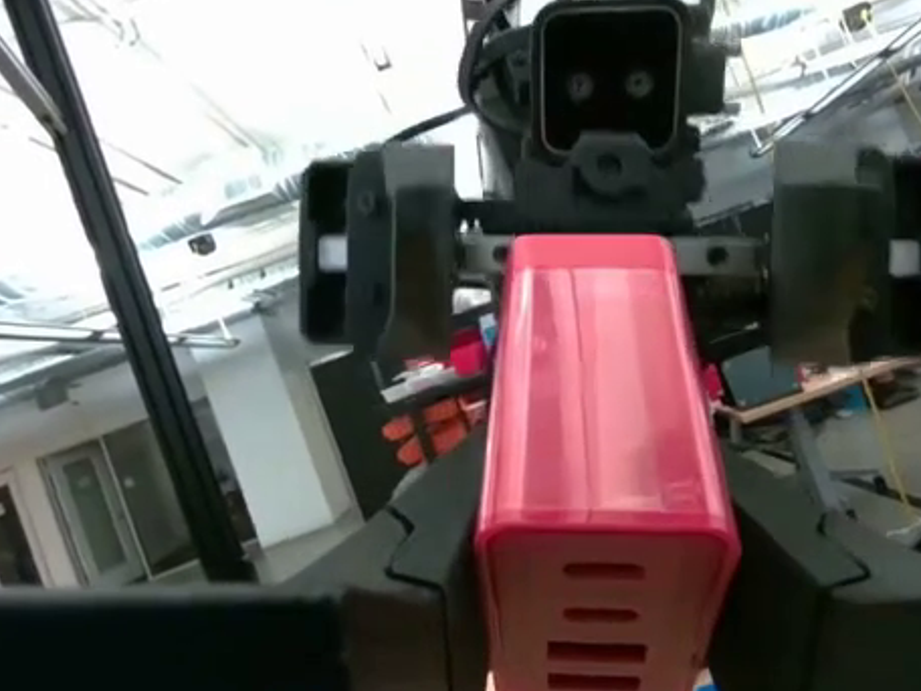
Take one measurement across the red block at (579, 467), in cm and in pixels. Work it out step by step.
Physical size ≈ 2.7 cm
Opposite edges: (485, 467), (724, 467)
Apparent size = 724 − 485 = 239 px
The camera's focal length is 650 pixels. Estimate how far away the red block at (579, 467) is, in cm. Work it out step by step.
Depth = focal length × physical size ÷ apparent size = 650 × 2.7 ÷ 239 = 7.3 cm
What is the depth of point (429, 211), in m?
0.17
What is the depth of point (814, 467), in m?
2.69
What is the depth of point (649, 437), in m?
0.07
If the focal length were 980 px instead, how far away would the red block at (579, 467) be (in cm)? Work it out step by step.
Depth = focal length × physical size ÷ apparent size = 980 × 2.7 ÷ 239 = 11.1 cm
